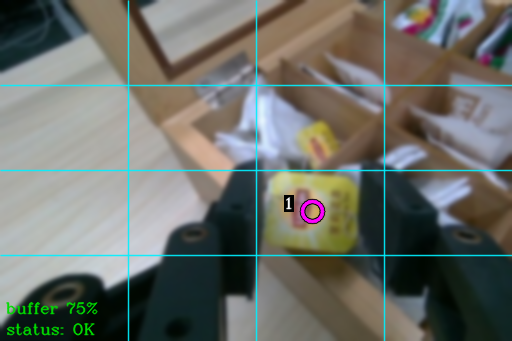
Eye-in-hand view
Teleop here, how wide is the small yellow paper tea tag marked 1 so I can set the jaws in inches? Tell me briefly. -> Best guess: 1.2 inches.
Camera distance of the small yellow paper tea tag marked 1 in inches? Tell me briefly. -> Around 3.9 inches.
